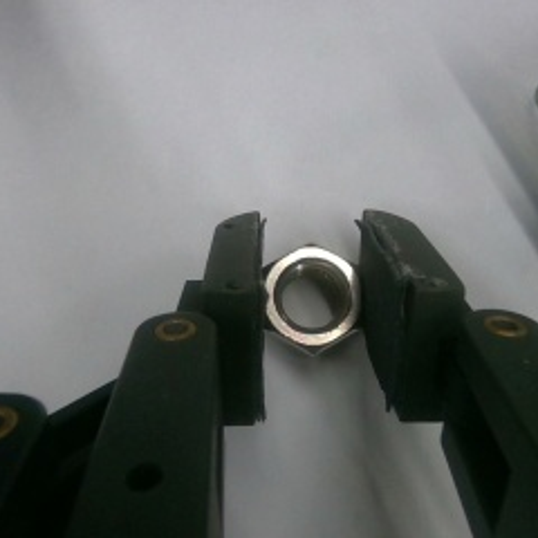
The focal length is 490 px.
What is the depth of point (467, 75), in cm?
12.2
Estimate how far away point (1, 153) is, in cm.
12.7
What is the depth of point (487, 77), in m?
0.122
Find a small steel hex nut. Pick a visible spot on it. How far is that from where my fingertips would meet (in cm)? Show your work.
Where the fingertips would meet: pixel (315, 306), depth ≈ 11.2 cm
Small steel hex nut: pixel (312, 263), depth ≈ 9.4 cm
Forward = object depth - fingertip depth = 9.4 - 11.2 = -1.8 cm
Right of the fingertips ≈ -0.2 cm
Down from the fingertips ≈ -1.0 cm
Total distance = sqrt(forward^2 + right^2 + down^2) = sqrt((-1.8)^2 + (-0.2)^2 + (-1.0)^2) = 2.1 cm
